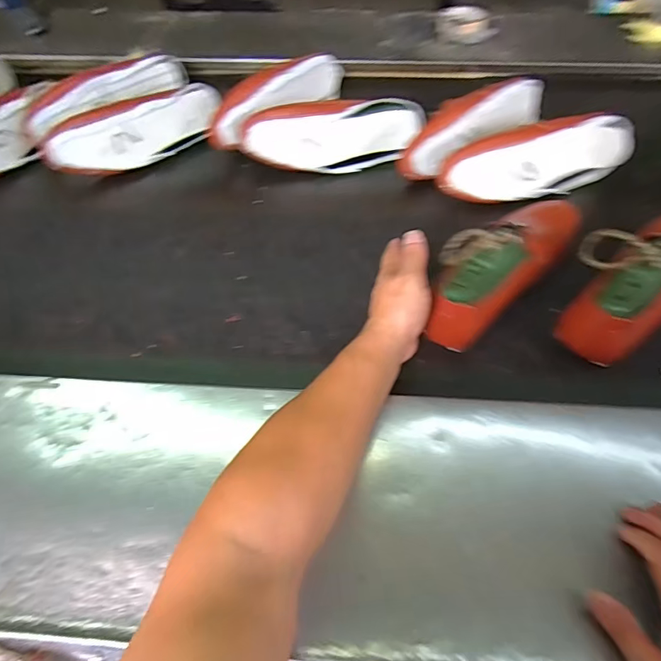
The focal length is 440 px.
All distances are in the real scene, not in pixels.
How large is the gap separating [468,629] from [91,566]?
1.025ft

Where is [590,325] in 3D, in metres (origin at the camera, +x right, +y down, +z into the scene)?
(0.290, -0.006, 0.494)

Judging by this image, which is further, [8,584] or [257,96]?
[257,96]

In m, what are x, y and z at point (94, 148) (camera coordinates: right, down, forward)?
(-0.365, -0.282, 0.681)

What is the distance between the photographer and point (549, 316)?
526 mm

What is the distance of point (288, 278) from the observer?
1.912 ft

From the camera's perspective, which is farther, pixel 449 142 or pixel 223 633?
pixel 449 142

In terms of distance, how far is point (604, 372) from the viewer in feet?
1.632

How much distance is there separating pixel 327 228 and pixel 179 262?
0.696 ft

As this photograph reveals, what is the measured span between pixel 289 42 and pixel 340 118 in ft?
1.126

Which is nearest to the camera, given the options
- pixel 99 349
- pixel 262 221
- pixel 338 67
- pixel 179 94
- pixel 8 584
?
pixel 8 584

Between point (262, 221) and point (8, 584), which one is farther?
point (262, 221)

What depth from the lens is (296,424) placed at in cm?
32.5

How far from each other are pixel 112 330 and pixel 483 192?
53.5 cm

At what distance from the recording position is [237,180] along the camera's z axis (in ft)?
2.506

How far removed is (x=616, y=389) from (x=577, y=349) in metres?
0.060

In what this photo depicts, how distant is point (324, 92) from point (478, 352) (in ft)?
1.888

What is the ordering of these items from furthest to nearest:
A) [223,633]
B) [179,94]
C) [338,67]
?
[338,67] → [179,94] → [223,633]

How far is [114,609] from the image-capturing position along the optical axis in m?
0.360

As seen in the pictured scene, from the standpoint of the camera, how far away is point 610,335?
0.482 meters

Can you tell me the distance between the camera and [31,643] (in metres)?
0.348

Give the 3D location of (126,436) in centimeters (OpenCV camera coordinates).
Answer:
(-20.0, 10.4, 43.3)

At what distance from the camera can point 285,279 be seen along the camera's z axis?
58.3cm
